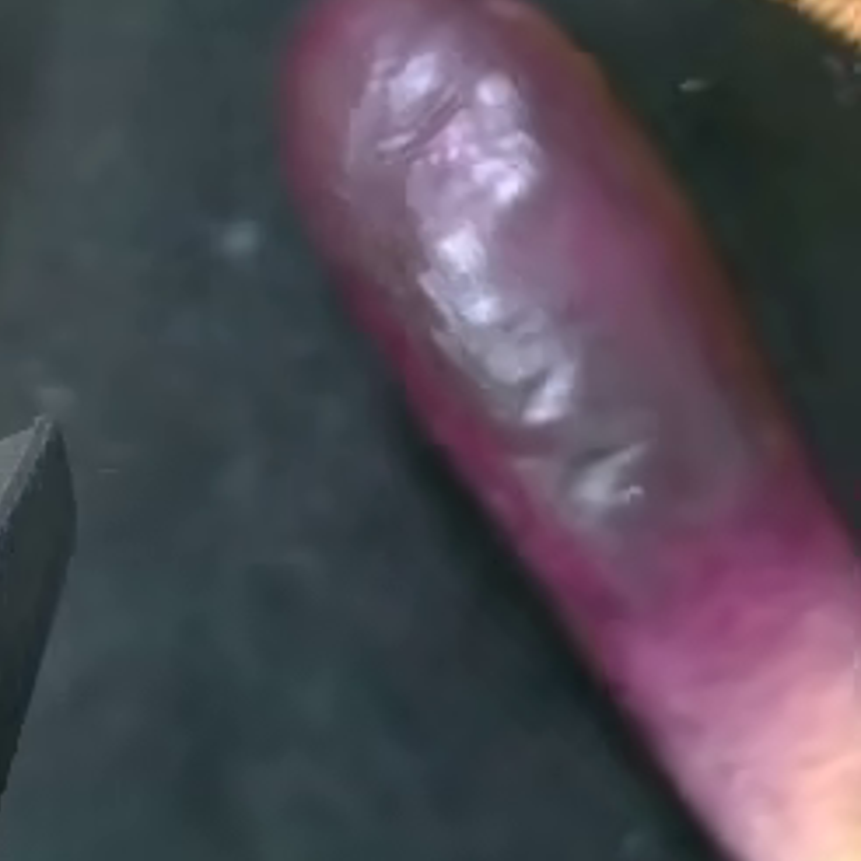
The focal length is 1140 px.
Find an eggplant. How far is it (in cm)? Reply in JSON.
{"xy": [582, 376], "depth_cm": 12.8}
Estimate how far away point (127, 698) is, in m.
0.17
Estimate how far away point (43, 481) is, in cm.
11.8
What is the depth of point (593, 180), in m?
0.13
